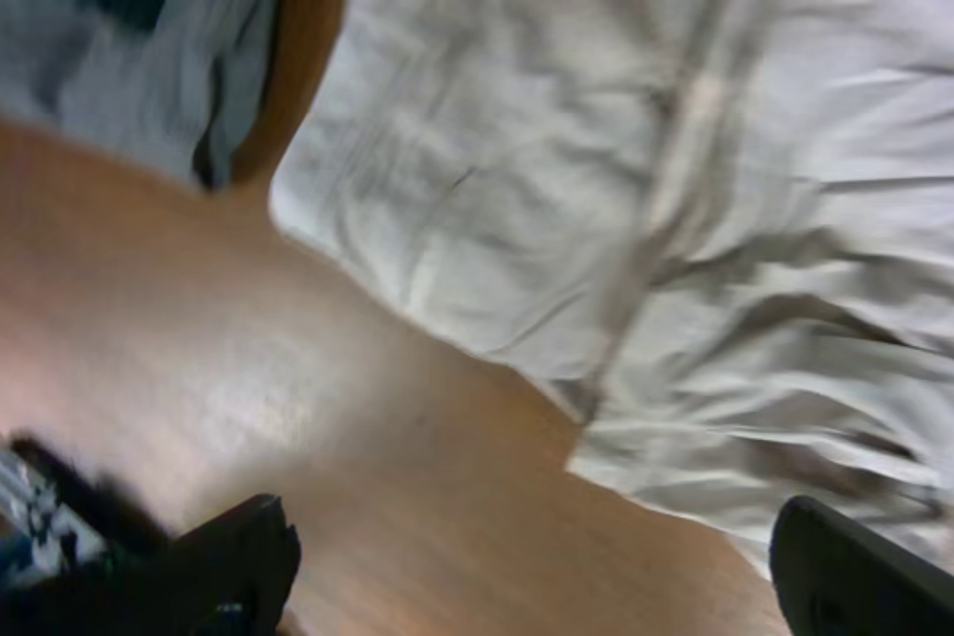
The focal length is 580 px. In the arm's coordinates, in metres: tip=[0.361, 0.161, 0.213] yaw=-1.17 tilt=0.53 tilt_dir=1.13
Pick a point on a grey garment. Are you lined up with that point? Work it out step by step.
Grey garment: pixel (732, 209)
Where the gripper would land: (666, 386)
Offset right in the image ≈ 0.023 m
Offset up in the image ≈ 0.073 m
Image right, in the arm's axes = (cos(yaw), sin(yaw)) = (cos(-1.17), sin(-1.17)) = (0.390, -0.921)
Image up, in the arm's axes = (-sin(yaw), cos(yaw)) = (0.921, 0.390)
Move = offset right × image right + offset up × image up = 0.023 × (0.390, -0.921) + 0.073 × (0.921, 0.390) = (0.076, 0.007) m
Target = tip + move = (0.361, 0.161) + (0.076, 0.007) = (0.437, 0.168) m
Length of the move = √(0.076² + 0.007²) = 0.076 m
Lined up (within 0.02 m)? 0.076 ≥ 0.02, so no
